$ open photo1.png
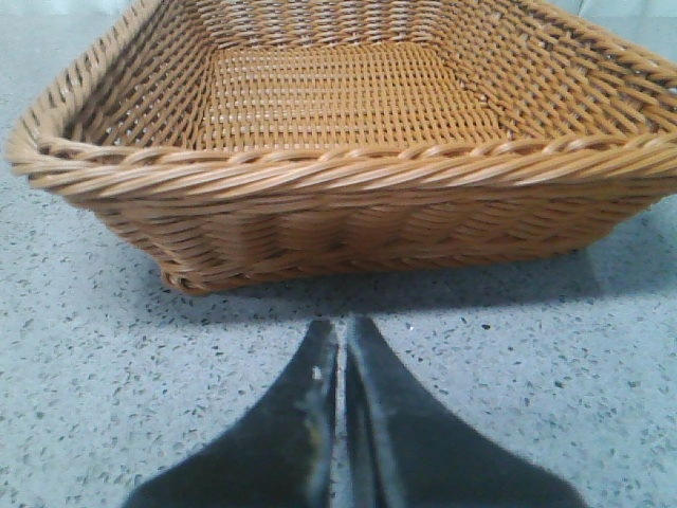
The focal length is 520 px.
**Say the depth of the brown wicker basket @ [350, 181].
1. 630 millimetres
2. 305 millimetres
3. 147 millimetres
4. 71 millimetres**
3. 147 millimetres

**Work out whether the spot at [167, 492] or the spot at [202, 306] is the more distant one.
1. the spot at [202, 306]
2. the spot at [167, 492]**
1. the spot at [202, 306]

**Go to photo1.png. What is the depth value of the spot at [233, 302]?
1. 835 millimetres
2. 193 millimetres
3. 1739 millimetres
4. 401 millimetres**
2. 193 millimetres

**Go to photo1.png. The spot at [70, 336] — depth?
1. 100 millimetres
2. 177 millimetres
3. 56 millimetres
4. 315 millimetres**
2. 177 millimetres

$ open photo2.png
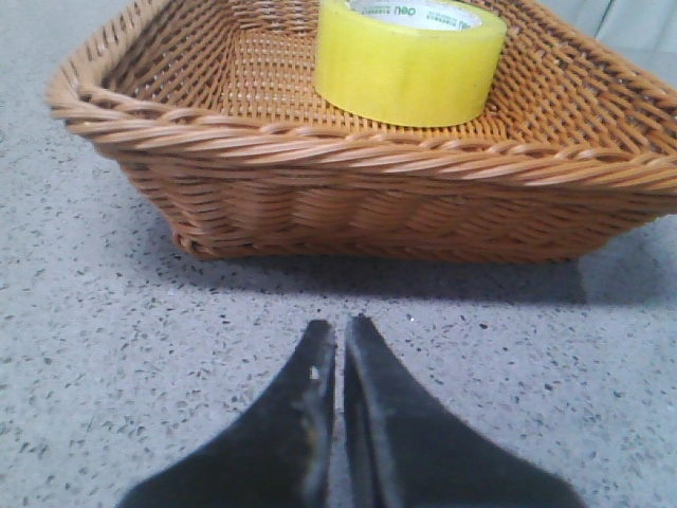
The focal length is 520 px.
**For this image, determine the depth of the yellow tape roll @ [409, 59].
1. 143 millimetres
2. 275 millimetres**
2. 275 millimetres

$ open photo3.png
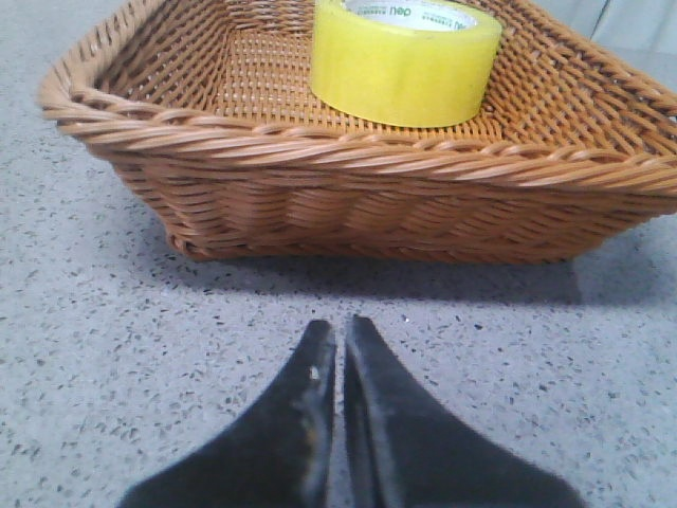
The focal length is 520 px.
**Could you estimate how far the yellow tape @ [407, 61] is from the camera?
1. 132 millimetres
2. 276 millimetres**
2. 276 millimetres

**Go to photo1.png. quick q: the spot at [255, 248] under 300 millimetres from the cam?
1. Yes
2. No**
1. Yes

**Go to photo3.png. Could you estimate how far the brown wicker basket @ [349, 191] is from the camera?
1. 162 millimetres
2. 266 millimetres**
1. 162 millimetres

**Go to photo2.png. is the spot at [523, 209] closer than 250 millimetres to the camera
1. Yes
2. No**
1. Yes

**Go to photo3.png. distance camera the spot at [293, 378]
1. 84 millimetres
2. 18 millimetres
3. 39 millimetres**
1. 84 millimetres

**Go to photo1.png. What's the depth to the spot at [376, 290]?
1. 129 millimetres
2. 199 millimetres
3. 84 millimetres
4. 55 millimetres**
2. 199 millimetres

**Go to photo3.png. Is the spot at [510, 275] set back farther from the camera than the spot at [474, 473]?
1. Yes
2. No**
1. Yes

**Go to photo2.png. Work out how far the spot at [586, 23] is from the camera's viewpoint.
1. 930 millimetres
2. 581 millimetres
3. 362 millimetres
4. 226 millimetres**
2. 581 millimetres

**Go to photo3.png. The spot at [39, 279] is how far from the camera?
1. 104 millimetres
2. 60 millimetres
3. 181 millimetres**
3. 181 millimetres

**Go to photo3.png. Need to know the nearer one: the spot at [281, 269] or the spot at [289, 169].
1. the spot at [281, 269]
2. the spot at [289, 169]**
2. the spot at [289, 169]

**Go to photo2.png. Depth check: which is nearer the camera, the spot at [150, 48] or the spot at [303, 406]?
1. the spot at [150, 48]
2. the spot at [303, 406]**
2. the spot at [303, 406]

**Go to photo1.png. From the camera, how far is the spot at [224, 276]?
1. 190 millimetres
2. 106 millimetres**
1. 190 millimetres

